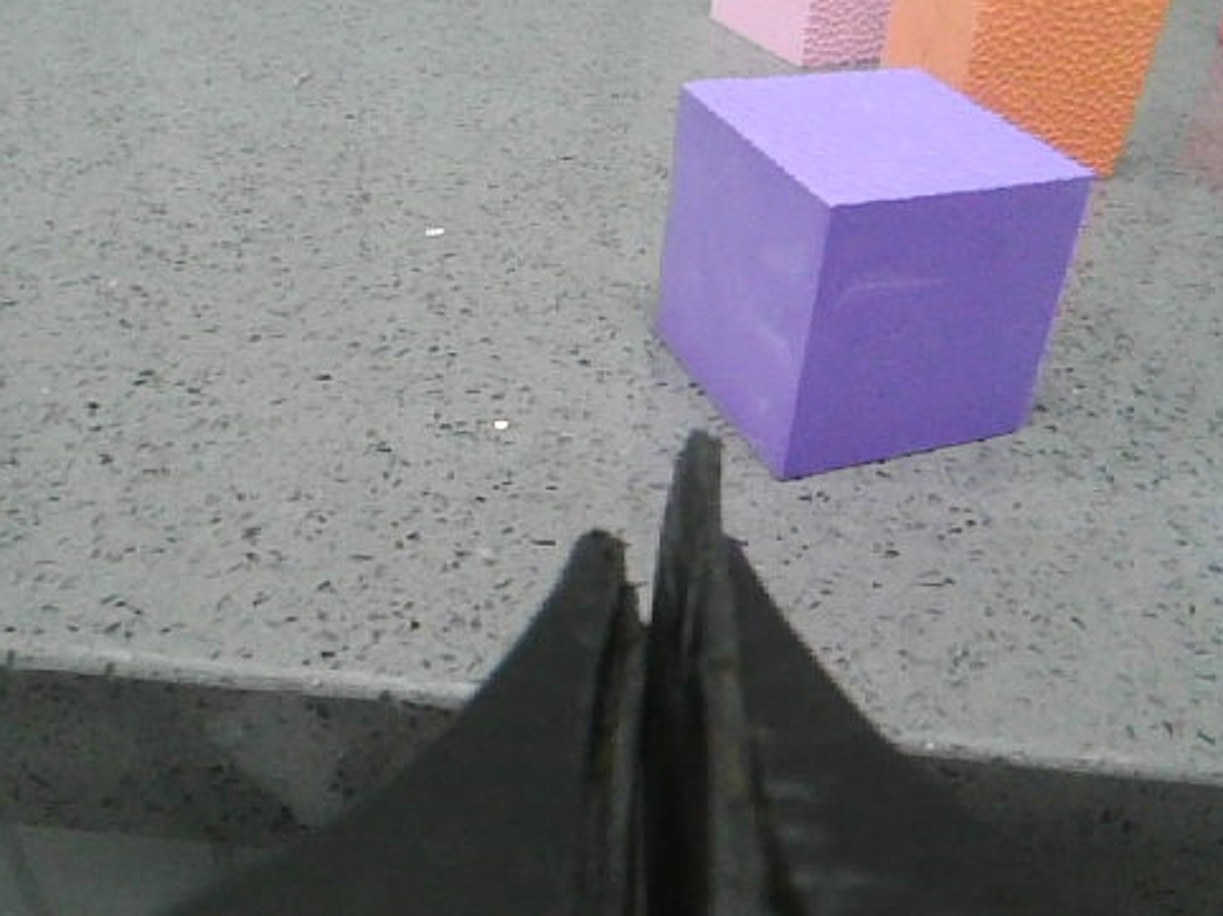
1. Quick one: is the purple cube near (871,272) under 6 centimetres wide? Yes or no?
no
